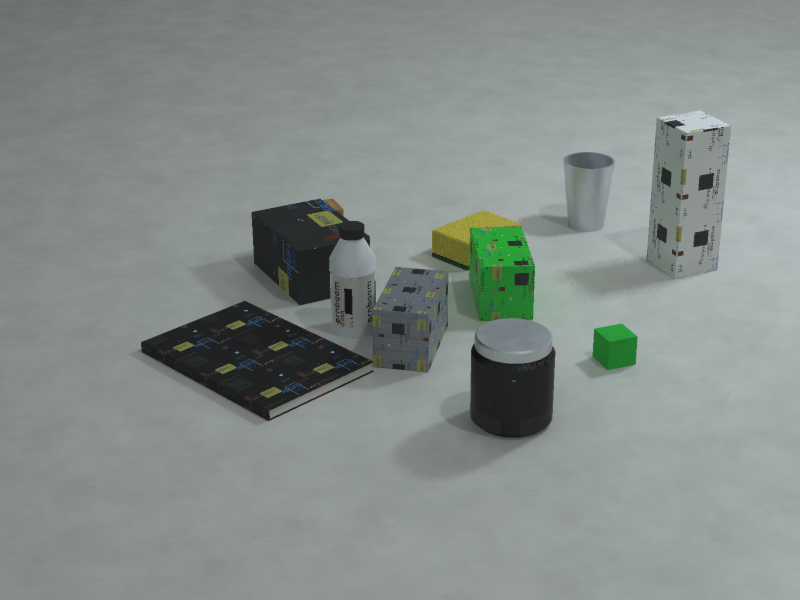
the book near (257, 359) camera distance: 1.7 m.
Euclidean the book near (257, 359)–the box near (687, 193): 0.6 m.
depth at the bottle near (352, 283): 1.7 m.
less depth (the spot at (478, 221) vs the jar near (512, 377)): The jar near (512, 377).
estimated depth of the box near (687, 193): 1.9 m.
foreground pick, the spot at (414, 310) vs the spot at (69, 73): The spot at (414, 310).
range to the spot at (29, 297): 1.9 m.
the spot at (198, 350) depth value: 1.7 m.
